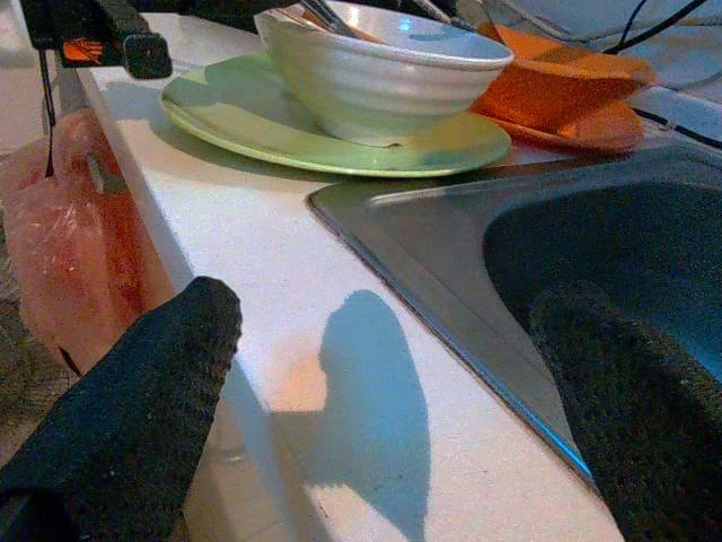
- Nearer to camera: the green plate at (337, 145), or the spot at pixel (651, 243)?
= green plate at (337, 145)
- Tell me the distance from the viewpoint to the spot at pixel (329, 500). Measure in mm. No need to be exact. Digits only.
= 107
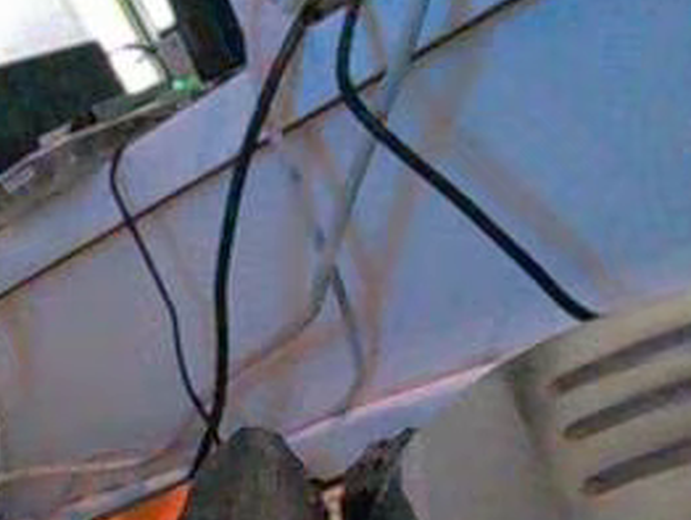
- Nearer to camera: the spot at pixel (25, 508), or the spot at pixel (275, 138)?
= spot at pixel (275, 138)
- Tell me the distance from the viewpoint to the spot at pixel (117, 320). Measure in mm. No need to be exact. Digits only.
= 649
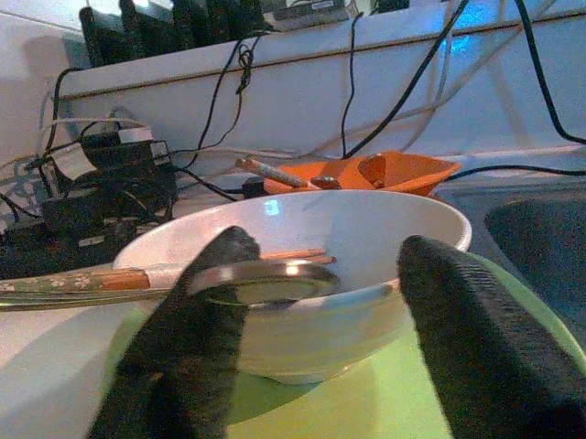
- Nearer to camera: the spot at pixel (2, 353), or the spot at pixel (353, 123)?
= spot at pixel (2, 353)
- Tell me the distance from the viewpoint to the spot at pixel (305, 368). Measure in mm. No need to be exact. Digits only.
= 142
